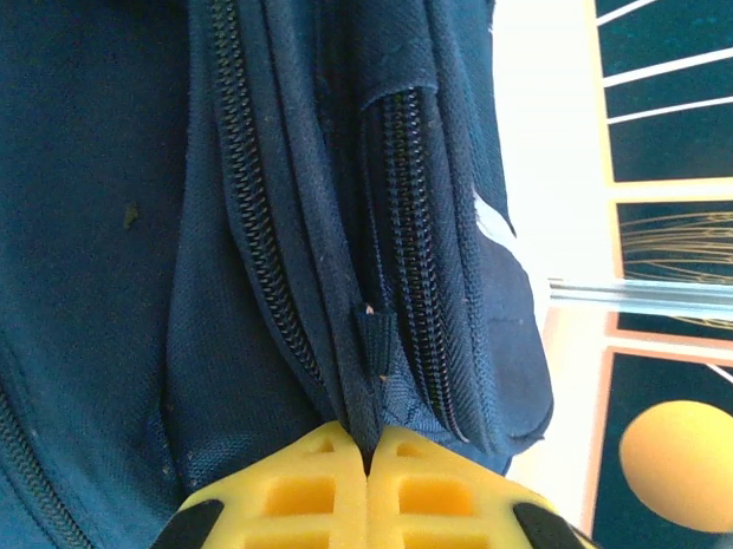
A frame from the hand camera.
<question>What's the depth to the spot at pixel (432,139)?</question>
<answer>The camera is 7.5 cm from the spot at pixel (432,139).</answer>
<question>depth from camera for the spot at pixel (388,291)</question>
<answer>That's 8.5 cm.</answer>
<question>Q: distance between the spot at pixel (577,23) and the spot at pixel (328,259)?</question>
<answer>Somewhere around 49.3 cm.</answer>
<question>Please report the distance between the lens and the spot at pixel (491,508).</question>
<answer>Close to 6.2 cm.</answer>
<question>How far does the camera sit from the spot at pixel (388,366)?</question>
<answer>It's roughly 8.2 cm from the lens.</answer>
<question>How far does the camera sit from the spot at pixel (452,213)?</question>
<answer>About 7.9 cm from the camera.</answer>
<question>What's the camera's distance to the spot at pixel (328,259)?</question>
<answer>Roughly 7.7 cm from the viewpoint.</answer>
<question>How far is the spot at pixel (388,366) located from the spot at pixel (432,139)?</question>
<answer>About 3.9 cm apart.</answer>
